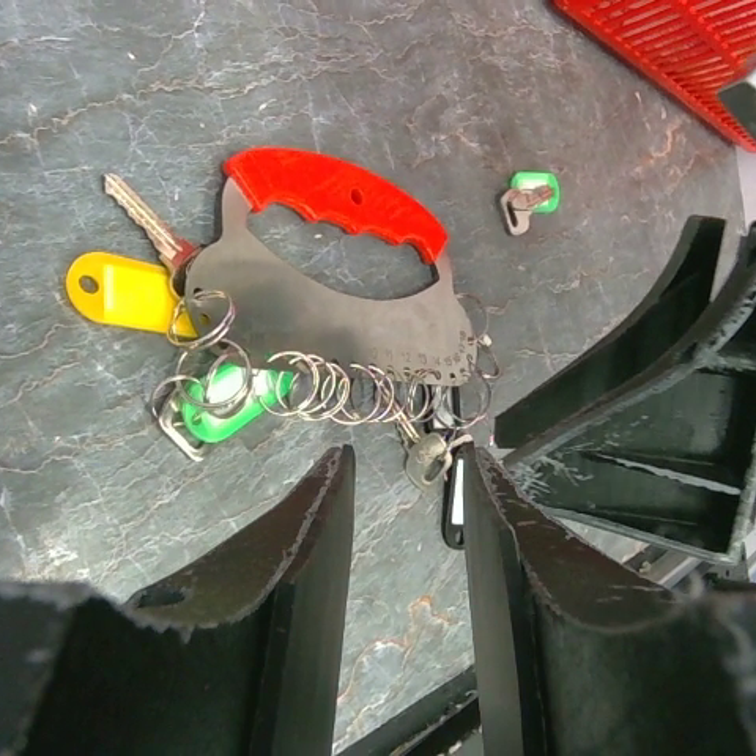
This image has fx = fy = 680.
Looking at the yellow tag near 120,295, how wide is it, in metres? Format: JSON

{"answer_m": 0.021}

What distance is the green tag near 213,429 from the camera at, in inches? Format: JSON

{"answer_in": 8.8}

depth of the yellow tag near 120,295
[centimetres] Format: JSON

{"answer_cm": 20.3}

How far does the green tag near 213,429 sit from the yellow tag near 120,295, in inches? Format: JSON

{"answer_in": 2.0}

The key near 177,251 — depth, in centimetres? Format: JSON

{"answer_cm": 21.9}

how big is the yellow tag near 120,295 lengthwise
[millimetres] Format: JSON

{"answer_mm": 32}

